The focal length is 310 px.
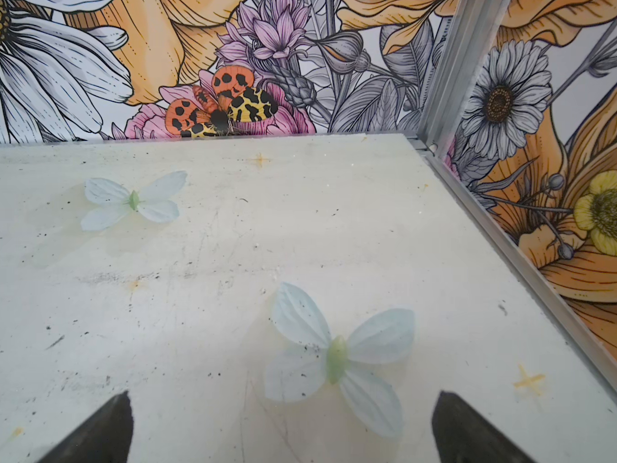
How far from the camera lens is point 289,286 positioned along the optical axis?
24.4cm

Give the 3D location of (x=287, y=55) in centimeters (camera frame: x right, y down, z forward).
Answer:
(-2.8, -20.7, 38.7)

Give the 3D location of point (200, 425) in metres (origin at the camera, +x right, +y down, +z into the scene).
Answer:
(-0.063, 0.104, 0.171)

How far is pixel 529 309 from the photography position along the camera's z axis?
0.821 ft

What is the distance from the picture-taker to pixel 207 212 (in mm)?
295

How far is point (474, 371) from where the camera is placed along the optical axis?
0.693 feet

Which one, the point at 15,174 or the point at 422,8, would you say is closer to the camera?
the point at 15,174

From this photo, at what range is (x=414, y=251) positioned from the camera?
283 mm

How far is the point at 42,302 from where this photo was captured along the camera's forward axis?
21.2cm

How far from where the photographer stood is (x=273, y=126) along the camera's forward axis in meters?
0.446

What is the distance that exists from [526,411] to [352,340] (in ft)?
0.355

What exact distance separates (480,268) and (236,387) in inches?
8.61

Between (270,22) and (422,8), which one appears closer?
(270,22)

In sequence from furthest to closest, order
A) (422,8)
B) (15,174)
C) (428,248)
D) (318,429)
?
(422,8), (15,174), (428,248), (318,429)

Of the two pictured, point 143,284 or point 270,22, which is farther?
point 270,22

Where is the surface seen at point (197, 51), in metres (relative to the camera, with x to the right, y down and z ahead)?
(-0.135, -0.203, 0.363)

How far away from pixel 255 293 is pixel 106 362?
0.107m

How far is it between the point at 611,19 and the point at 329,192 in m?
0.261

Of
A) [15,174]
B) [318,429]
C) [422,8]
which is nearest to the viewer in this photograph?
[318,429]

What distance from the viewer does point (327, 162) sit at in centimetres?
37.4

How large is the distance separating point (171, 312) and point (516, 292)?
270mm

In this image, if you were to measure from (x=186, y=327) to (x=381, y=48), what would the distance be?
1.271ft

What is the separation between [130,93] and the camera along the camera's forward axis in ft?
1.238
